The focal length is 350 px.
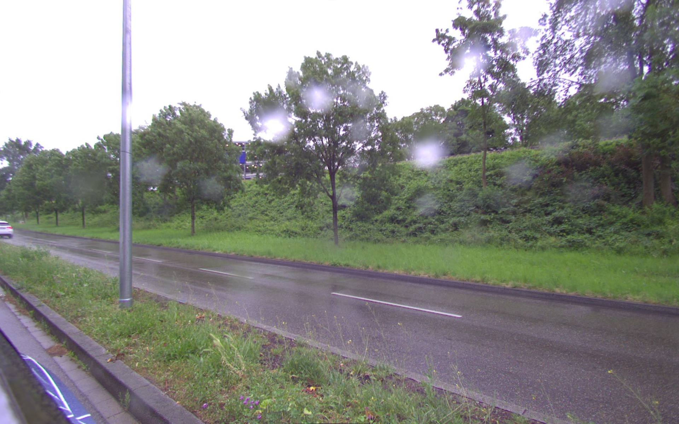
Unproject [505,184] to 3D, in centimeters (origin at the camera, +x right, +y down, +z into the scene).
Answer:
(973, -142, 2000)

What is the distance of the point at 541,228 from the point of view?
50.2 feet

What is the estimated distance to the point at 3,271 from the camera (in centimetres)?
836

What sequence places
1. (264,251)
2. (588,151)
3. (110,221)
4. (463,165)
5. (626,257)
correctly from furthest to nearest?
(110,221), (463,165), (588,151), (264,251), (626,257)

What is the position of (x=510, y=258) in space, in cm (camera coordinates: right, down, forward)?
(598, 157, 1200)

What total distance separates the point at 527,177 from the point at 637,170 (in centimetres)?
459

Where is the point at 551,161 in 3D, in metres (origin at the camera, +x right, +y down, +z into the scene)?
(11.98, -2.65, 19.47)

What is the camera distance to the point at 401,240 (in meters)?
18.0

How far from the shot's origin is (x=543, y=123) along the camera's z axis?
617 inches

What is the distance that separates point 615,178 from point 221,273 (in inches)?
696

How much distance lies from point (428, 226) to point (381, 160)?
5.94 m

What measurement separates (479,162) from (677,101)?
14.1 m

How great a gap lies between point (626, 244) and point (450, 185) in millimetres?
10619

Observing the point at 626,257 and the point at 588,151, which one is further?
the point at 588,151

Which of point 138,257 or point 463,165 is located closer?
point 138,257

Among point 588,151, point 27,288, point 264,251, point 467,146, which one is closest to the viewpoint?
point 27,288

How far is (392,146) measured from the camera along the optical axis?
56.7 feet

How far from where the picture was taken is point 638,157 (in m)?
14.2

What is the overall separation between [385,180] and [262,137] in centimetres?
636

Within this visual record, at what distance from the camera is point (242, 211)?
34.0 m

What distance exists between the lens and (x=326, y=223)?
2307 centimetres

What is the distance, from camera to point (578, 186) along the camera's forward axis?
17.1m

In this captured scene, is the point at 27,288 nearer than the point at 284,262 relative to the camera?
Yes
